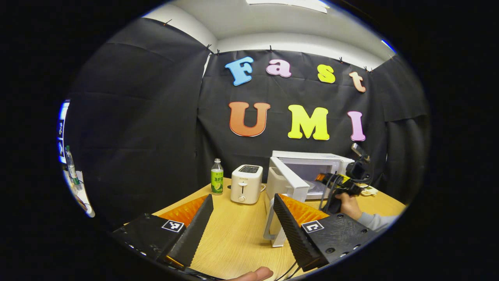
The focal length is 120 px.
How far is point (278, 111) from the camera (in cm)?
88.3
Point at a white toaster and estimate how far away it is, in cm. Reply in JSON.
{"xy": [246, 175], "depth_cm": 47.8}
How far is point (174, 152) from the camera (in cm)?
74.8
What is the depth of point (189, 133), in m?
0.858
